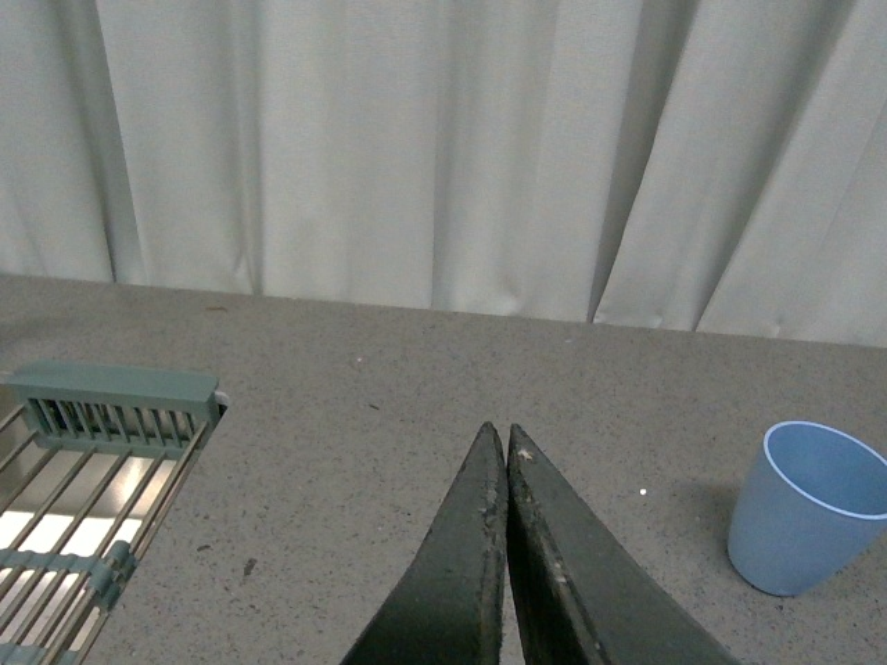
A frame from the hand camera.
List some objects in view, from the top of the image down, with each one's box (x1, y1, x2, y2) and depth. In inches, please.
white curtain: [0, 0, 887, 345], 21.4 in
green metal rack: [0, 360, 225, 665], 19.1 in
blue cup: [728, 421, 887, 596], 14.9 in

